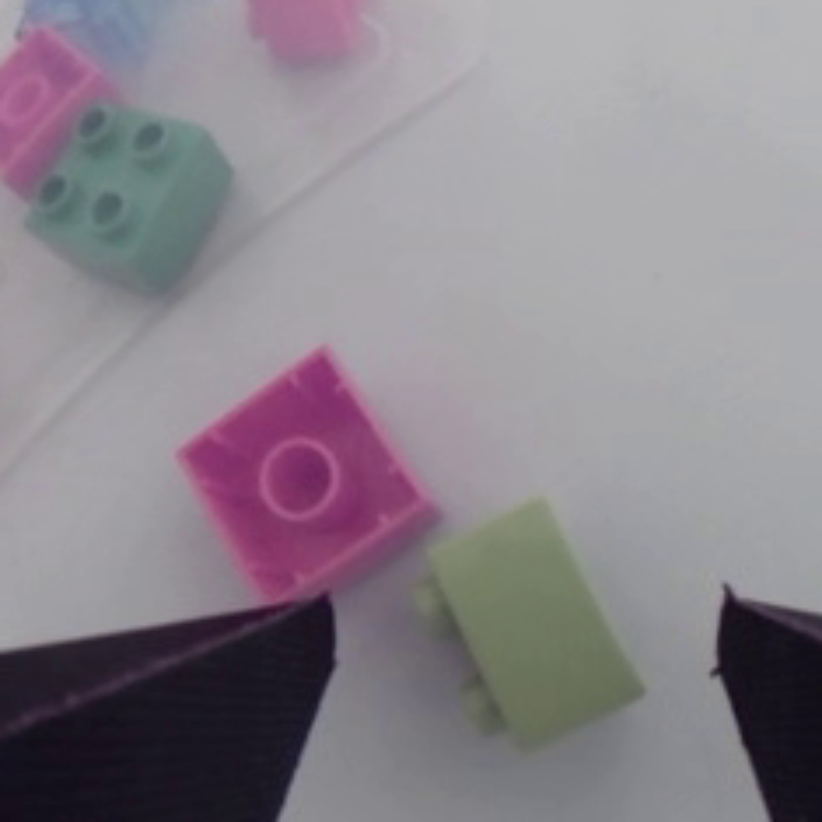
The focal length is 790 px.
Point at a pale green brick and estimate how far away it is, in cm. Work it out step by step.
Pixel: (540, 627)
Edges: (472, 531), (571, 728)
Apparent size = √((571 − 472)² + (728 − 531)²) = 220 px
Physical size ≈ 3.0 cm
Distance from the camera = focal length × physical size ÷ apparent size = 790 × 3.0 ÷ 220 = 10.8 cm
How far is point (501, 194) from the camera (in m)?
0.155
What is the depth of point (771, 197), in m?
0.154
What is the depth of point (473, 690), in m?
0.109
